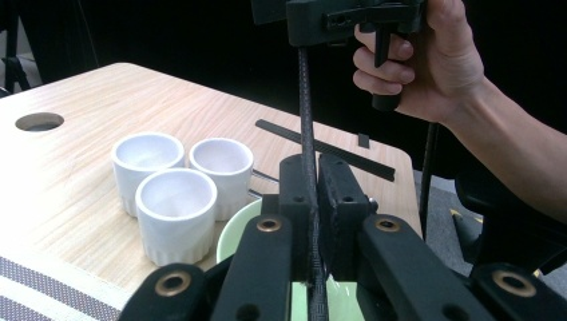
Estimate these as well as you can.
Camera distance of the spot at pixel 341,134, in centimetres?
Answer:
53.4 centimetres.
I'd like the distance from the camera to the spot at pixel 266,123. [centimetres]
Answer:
50.2 centimetres.
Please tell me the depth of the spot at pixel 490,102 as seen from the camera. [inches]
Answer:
10.0 inches.
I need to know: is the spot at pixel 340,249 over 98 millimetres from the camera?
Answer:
No.
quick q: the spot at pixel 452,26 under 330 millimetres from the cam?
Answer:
Yes.
